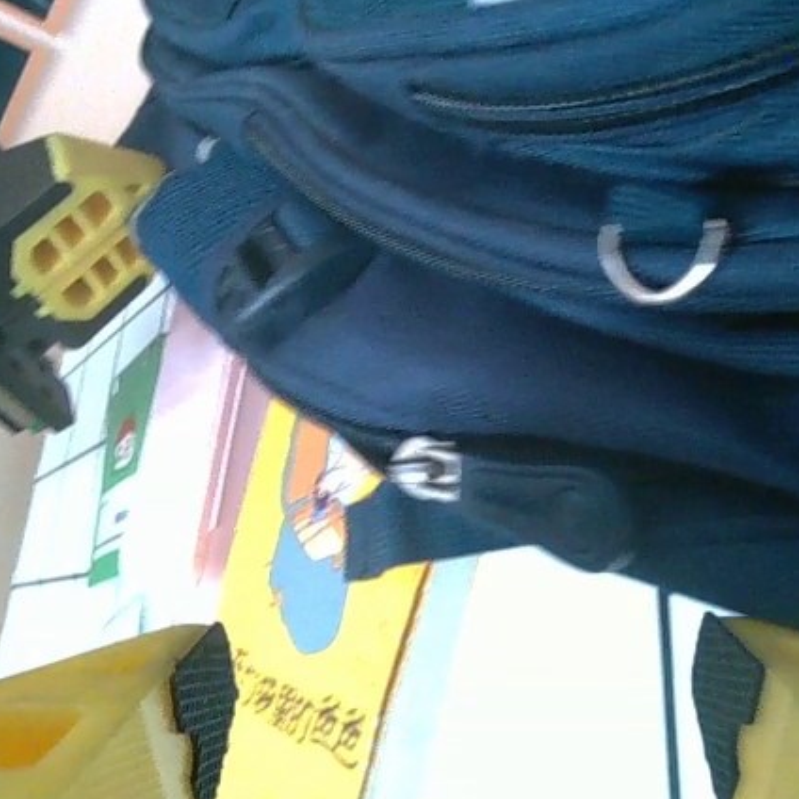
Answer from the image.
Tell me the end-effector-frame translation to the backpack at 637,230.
2.3 centimeters to the right, 4.6 centimeters up, 3.0 centimeters forward

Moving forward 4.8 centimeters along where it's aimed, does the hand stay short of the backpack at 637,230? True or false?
false

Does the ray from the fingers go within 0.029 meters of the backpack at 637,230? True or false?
false

